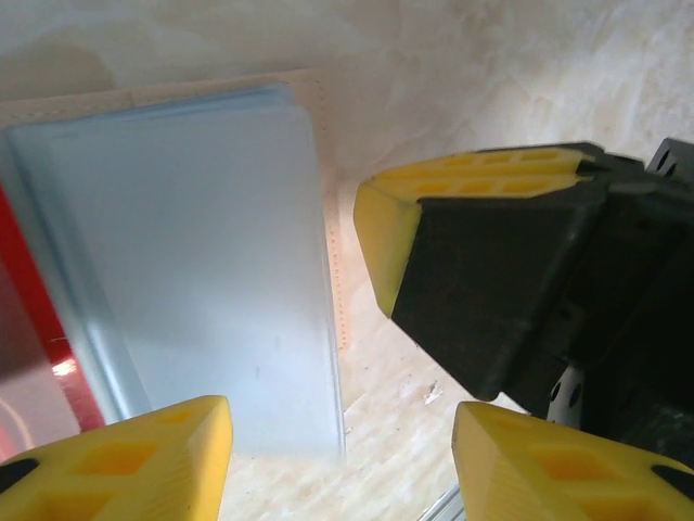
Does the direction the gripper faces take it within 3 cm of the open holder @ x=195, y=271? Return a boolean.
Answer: false
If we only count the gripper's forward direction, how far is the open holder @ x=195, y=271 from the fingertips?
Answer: 3.6 cm
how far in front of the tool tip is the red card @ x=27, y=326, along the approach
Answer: 1.1 cm
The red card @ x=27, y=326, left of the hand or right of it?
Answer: left
